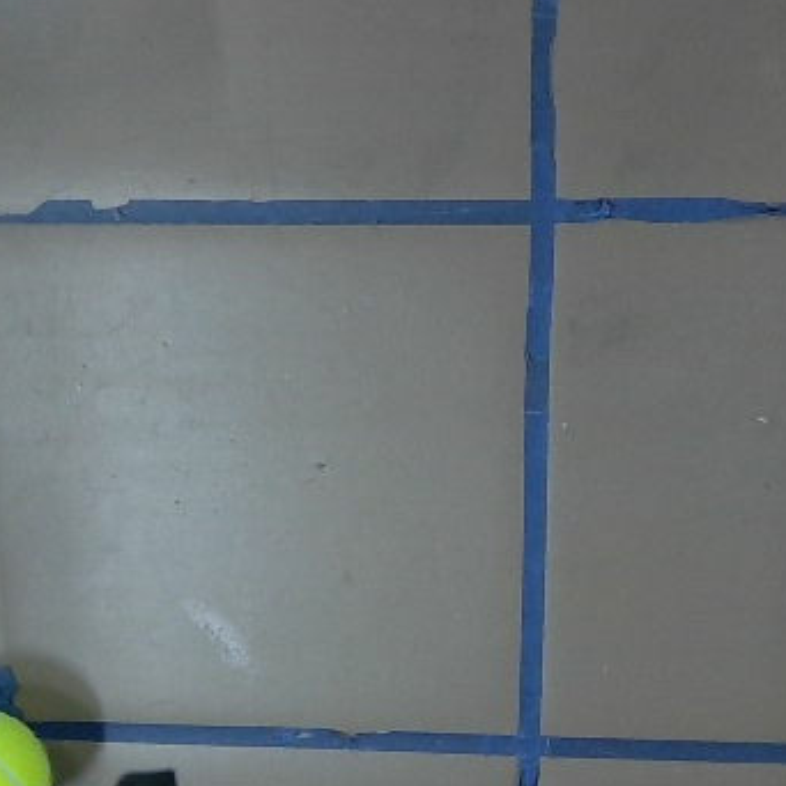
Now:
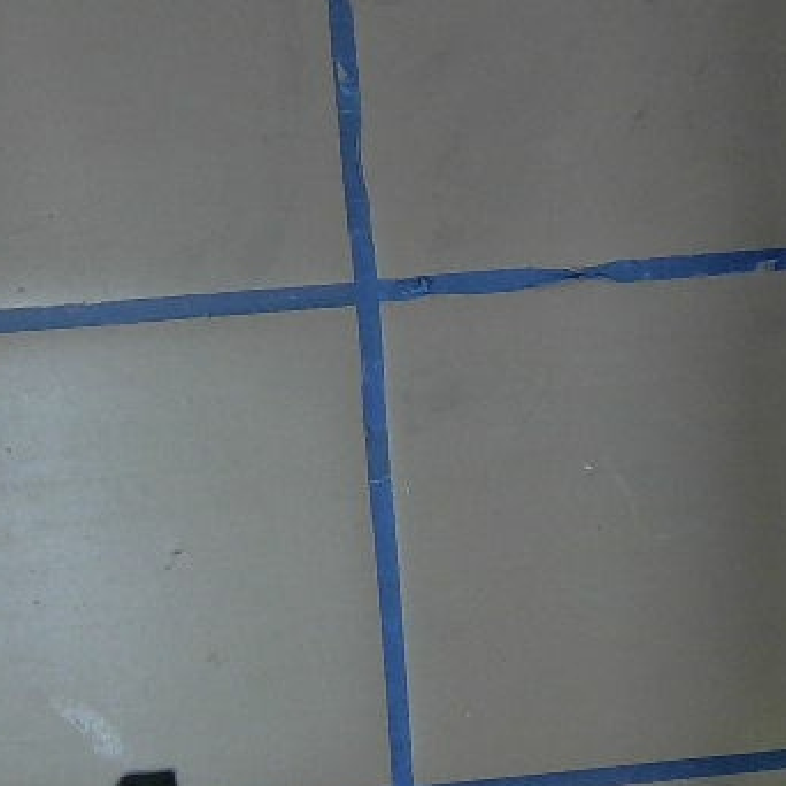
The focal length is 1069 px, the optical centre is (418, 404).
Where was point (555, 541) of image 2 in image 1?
[717, 496]
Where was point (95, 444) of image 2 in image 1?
[249, 347]
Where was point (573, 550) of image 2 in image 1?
[736, 508]
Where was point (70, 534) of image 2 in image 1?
[216, 436]
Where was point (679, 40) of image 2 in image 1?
out of view
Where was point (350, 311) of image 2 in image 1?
[524, 230]
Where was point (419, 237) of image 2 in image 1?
[605, 157]
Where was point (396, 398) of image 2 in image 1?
[563, 327]
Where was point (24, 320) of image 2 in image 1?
[191, 213]
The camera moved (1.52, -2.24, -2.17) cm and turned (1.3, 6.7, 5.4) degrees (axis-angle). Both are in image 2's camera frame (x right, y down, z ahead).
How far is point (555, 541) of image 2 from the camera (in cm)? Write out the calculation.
Match in image 1: (717, 496)
Lens distortion: small
Without the rotation = (717, 496) rotated by (-1.3, -6.7, -5.4) degrees = (595, 496)
Parallax in y = 496 - 541 = -45 px
Pixels from centre = 496 - 404 = 92 px
Depth = (focal length · move down - pixels from centre · move ahead) / parallax = (1069 · (-2.24) - 92 · (-2.17)) / (-45) = (-2394.56 - (-199.64)) / (-45) = -2194.92 / (-45) = 48.8 cm
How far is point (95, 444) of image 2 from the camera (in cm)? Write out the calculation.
Match in image 1: (249, 347)
Lens distortion: small
Without the rotation = (249, 347) rotated by (-1.3, -6.7, -5.4) degrees = (115, 393)
Parallax in y = 393 - 444 = -51 px
Pixels from centre = 393 - 404 = -11 px
Depth = (focal length · move down - pixels from centre · move ahead) / parallax = (1069 · (-2.24) - (-11) · (-2.17)) / (-51) = (-2394.56 - 23.87) / (-51) = -2418.43 / (-51) = 47.4 cm
